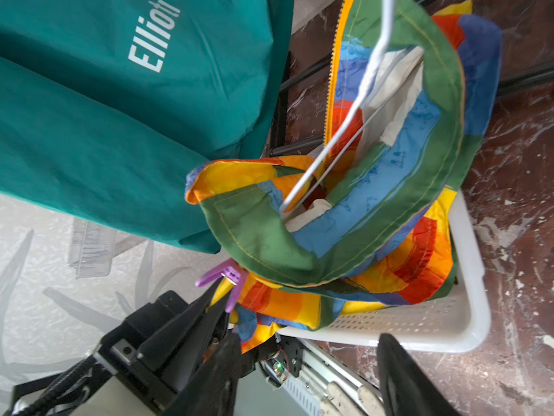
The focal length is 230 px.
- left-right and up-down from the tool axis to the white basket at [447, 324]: Right by 14.5 cm and down by 12.0 cm.
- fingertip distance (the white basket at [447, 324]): 21.6 cm.
